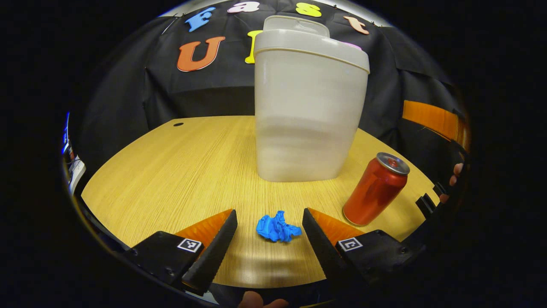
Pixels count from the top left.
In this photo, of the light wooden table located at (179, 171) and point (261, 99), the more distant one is the light wooden table located at (179, 171).
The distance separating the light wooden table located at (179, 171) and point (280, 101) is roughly 24 centimeters.
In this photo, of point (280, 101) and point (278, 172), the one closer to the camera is point (280, 101).
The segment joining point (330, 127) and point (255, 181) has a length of 15 centimeters.
